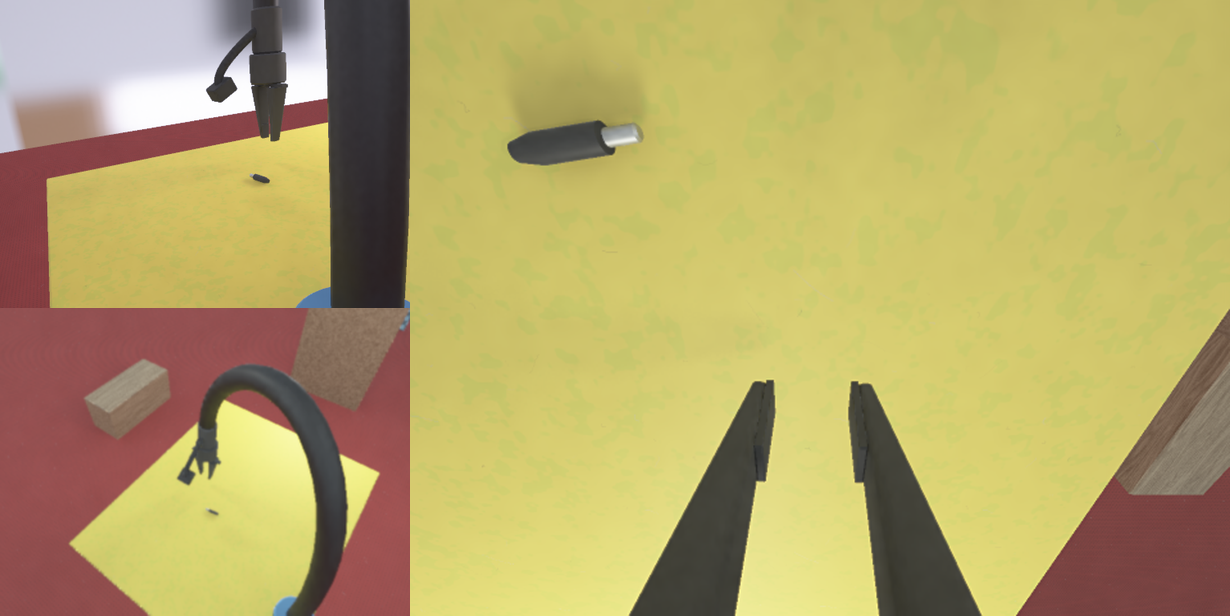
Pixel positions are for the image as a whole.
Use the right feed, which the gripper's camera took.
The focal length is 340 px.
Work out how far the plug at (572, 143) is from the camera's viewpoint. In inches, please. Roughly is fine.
About 4 inches from the camera.
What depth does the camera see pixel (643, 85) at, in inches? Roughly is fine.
4 inches, roughly.
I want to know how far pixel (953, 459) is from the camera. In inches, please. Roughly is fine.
It's roughly 7 inches from the lens.
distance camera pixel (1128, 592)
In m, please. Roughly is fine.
I'd say 1.89 meters.
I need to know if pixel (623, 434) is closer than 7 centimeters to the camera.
no
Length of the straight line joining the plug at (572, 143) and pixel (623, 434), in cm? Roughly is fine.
Straight line: 14 centimeters.
